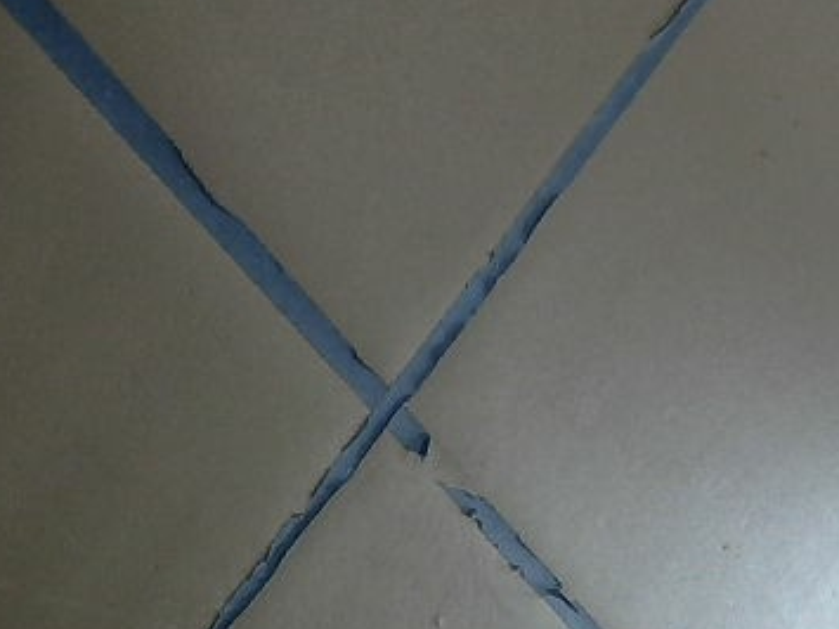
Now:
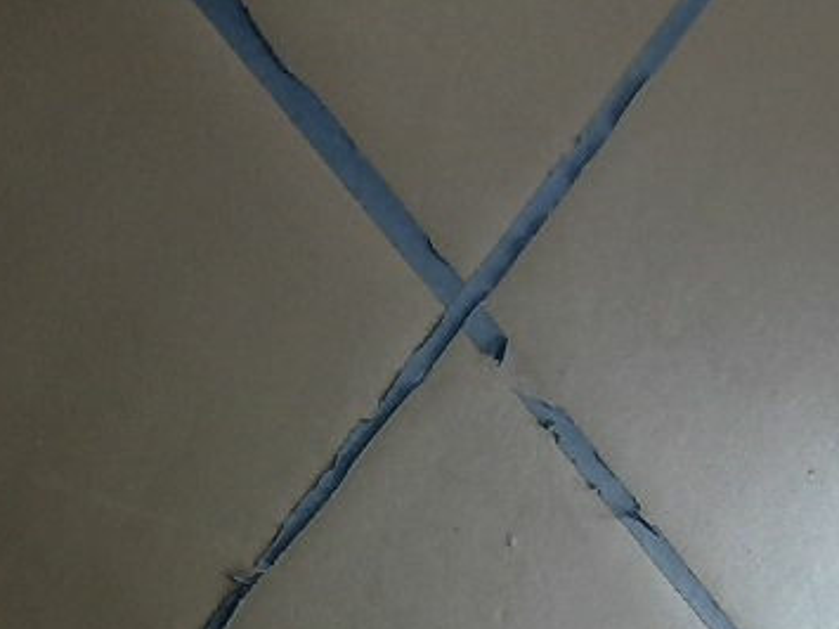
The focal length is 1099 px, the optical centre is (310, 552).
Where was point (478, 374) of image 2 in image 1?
[403, 469]
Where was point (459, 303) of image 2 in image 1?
[384, 406]
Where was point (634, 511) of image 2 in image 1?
[556, 590]
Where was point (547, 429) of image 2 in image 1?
[470, 516]
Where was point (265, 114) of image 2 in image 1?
[198, 243]
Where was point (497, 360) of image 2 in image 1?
[421, 456]
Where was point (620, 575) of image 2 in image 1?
out of view
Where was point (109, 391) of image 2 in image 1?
[53, 497]
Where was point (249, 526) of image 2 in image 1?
[186, 615]
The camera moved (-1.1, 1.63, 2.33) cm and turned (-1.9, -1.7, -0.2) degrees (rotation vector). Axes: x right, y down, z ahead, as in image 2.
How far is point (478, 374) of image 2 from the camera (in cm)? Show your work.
Match in image 1: (403, 469)
Lens distortion: small
Corrected for the turn = (403, 469) rotated by (1.9, 1.7, 0.2) degrees = (437, 432)
Parallax in y = 432 - 374 = 58 px
Pixels from centre = 432 - 552 = -120 px
Depth = (focal length · move down - pixels from centre · move ahead) / parallax = (1099 · 1.63 - (-120) · 2.33) / 58 = (1791.37 - (-279.6)) / 58 = 2070.97 / 58 = 35.7 cm
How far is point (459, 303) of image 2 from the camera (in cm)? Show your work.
Match in image 1: (384, 406)
Lens distortion: small
Corrected for the turn = (384, 406) rotated by (1.9, 1.7, 0.2) degrees = (418, 369)
Parallax in y = 369 - 303 = 66 px
Pixels from centre = 369 - 552 = -183 px
Depth = (focal length · move down - pixels from centre · move ahead) / parallax = (1099 · 1.63 - (-183) · 2.33) / 66 = (1791.37 - (-426.39)) / 66 = 2217.76 / 66 = 33.6 cm
